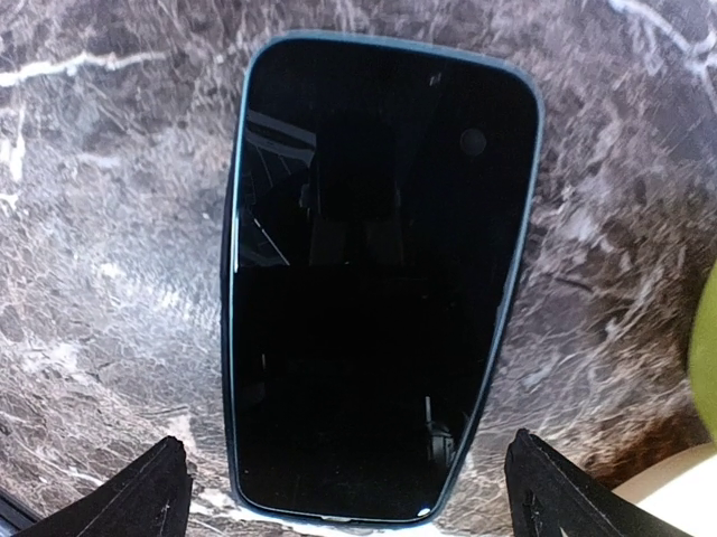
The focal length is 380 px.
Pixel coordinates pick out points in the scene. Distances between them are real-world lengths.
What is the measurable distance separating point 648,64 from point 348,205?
117mm

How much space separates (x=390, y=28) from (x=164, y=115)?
0.07 metres

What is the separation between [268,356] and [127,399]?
6.5cm

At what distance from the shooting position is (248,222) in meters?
0.09

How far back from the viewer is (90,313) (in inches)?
4.36

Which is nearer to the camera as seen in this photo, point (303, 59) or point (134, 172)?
point (303, 59)

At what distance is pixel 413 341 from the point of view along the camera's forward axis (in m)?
0.10

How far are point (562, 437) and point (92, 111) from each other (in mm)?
201

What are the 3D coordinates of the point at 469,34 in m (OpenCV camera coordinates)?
(0.035, -0.067, 0.092)

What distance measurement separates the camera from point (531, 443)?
85 mm

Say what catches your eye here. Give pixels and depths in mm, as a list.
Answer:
- phone (375, 280): 95 mm

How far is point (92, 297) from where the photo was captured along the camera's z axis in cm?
10.9

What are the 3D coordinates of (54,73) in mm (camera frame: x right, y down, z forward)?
(-100, -67, 92)

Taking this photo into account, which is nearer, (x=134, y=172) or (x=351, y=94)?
(x=351, y=94)

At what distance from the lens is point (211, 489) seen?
0.414 ft

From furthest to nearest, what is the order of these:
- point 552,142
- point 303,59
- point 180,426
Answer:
point 180,426
point 552,142
point 303,59

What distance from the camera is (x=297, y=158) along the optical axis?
8.6 cm

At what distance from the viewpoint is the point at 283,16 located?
0.09 metres
